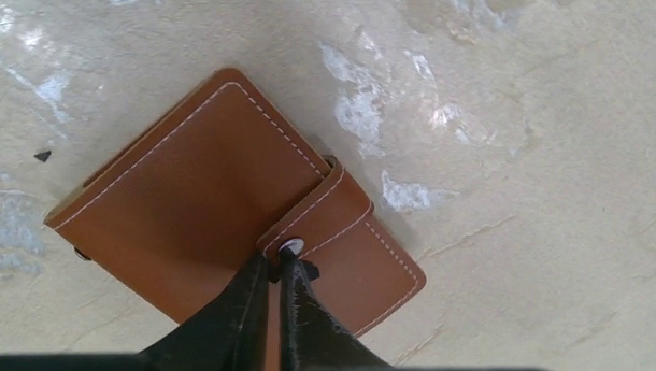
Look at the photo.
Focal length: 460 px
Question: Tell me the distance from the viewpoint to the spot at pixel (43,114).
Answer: I'd estimate 13.2 cm.

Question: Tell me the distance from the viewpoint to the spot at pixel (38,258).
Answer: I'd estimate 15.4 cm.

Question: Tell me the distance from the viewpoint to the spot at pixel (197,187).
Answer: I'd estimate 13.0 cm.

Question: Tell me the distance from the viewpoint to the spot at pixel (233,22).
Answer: I'd estimate 13.0 cm.

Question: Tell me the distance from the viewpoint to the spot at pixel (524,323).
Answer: I'd estimate 20.8 cm.

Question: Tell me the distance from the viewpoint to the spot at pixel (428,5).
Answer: I'd estimate 13.8 cm.

